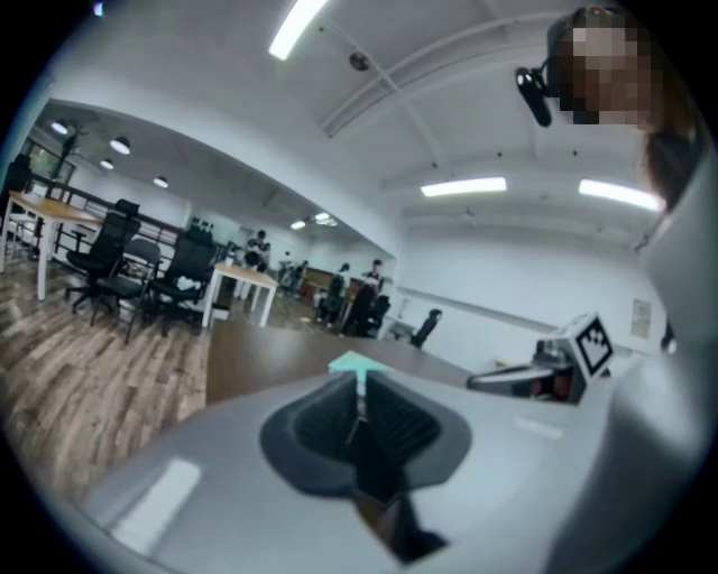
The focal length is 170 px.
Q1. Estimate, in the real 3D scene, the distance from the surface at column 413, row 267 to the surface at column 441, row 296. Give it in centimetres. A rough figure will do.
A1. They're about 104 centimetres apart.

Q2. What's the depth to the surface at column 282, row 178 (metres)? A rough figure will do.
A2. The depth is 2.16 metres.

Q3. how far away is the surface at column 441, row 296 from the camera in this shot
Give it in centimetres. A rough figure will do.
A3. Looks like 339 centimetres.

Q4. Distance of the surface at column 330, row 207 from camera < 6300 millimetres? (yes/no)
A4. Yes

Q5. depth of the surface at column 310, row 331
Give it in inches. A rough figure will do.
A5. Maybe 122 inches.

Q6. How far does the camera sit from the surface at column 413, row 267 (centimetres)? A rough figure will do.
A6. The camera is 406 centimetres from the surface at column 413, row 267.

